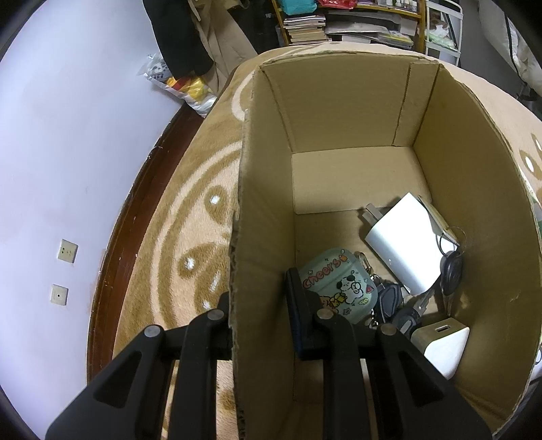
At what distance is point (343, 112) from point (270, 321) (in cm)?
16.2

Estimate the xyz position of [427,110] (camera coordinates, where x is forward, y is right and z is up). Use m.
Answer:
(0.123, 0.138, 0.097)

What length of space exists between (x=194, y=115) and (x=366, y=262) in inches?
48.95

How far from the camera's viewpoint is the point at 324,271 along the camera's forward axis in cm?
13.7

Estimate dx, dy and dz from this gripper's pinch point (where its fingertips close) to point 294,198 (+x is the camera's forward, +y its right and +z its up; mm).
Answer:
(60, 24, 56)

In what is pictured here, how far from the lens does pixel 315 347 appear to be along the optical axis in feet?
0.213

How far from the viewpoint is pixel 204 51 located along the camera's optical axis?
0.663 meters

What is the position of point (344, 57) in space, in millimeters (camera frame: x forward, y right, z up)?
(103, 51, 112)

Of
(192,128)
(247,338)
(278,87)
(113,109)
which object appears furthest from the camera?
(192,128)

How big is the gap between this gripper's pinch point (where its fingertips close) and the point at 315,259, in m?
0.038

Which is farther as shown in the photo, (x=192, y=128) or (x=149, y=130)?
(x=192, y=128)

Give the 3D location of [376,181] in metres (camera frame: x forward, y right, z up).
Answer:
(0.174, 0.101, 0.037)

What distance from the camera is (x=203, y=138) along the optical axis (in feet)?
0.968

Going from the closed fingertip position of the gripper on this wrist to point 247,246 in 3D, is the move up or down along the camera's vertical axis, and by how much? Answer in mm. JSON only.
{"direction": "up", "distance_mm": 25}

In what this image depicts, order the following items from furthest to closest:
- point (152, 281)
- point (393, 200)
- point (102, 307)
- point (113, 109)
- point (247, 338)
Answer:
point (102, 307) > point (113, 109) > point (152, 281) > point (393, 200) > point (247, 338)

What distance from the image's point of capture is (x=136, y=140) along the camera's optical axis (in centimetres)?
81.6

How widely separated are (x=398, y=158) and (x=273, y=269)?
0.171 metres

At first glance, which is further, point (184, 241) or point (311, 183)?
point (184, 241)

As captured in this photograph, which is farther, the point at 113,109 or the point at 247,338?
the point at 113,109

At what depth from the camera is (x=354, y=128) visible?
0.543 ft

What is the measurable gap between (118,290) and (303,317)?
1080mm

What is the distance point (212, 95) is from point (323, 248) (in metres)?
1.017

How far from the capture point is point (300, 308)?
0.274 ft

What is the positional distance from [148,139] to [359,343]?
3.751 feet

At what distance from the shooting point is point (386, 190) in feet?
0.556

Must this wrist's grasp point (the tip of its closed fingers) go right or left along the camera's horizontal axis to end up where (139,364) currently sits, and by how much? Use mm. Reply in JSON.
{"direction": "left", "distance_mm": 41}

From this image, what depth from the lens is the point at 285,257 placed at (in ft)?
0.441
